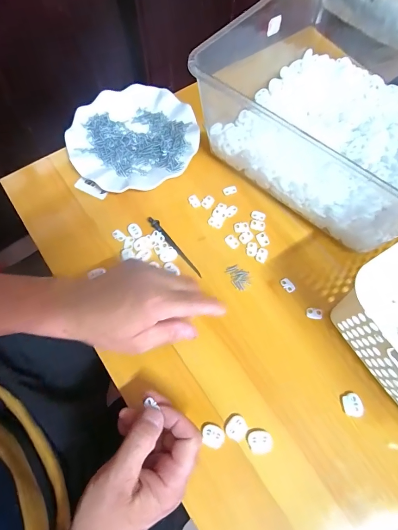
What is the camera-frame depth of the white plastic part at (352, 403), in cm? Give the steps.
Edge pixels: (352, 391), (352, 417)
Real size across the view ≈ 2.7 cm
Apparent size = 417 - 391 = 26 px
Focal length ≈ 320 px
Depth = focal length · real size / apparent size = 320 · 2.7 / 26 = 33.2 cm
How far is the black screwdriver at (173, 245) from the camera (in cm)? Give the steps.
Edge pixels: (147, 218), (201, 276)
Real size across the view ≈ 10.2 cm
Apparent size = √((201 - 147)² + (276 - 218)²) = 79 px
Depth = focal length · real size / apparent size = 320 · 10.2 / 79 = 41.3 cm
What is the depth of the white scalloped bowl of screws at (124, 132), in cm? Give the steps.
Edge pixels: (64, 138), (200, 138)
Real size across the view ≈ 19.7 cm
Apparent size = 200 - 64 = 136 px
Depth = focal length · real size / apparent size = 320 · 19.7 / 136 = 46.4 cm
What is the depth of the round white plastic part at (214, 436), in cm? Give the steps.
Edge pixels: (213, 423), (213, 448)
Real size across the view ≈ 2.6 cm
Apparent size = 448 - 423 = 25 px
Depth = focal length · real size / apparent size = 320 · 2.6 / 25 = 33.3 cm
